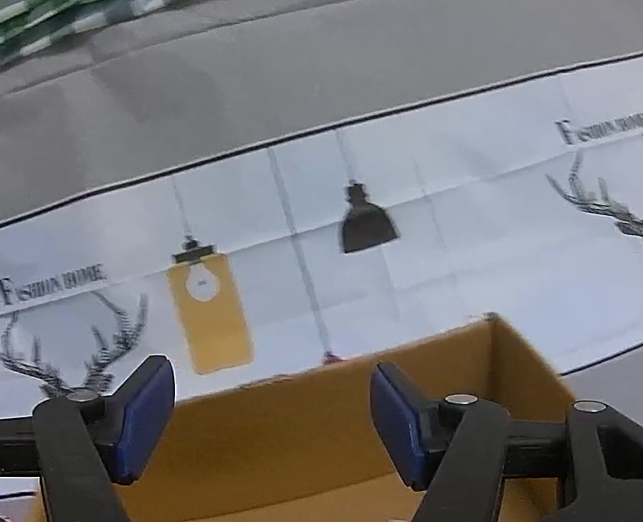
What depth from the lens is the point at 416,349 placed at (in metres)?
0.34

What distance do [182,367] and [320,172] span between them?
23.7 centimetres

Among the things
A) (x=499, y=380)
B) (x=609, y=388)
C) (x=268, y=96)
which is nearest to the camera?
(x=499, y=380)

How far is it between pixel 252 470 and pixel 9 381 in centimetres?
34.0

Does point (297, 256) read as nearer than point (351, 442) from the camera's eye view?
No

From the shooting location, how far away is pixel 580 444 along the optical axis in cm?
7.8

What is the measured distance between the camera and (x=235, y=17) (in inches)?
21.49

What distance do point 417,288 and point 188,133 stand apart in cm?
27.1

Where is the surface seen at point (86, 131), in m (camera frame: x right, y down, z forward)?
(-0.234, -0.129, 0.539)

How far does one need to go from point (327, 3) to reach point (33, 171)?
0.35 meters

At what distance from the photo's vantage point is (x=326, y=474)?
14.59 inches

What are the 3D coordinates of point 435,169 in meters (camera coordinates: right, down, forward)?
(0.116, -0.092, 0.578)

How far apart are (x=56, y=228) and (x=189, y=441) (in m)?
0.31

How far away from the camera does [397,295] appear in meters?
0.56

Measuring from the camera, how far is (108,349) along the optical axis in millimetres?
556

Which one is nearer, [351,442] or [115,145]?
[351,442]

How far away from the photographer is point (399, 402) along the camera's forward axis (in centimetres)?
10.1

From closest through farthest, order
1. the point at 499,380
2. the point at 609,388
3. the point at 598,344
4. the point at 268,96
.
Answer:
the point at 499,380 < the point at 609,388 < the point at 598,344 < the point at 268,96

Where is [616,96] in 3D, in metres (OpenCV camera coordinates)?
(0.344, -0.184, 0.592)

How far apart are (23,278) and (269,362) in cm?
27.0

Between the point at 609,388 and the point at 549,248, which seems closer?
the point at 609,388

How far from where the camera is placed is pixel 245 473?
14.13 inches

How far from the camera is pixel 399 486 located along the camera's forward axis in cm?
37.0
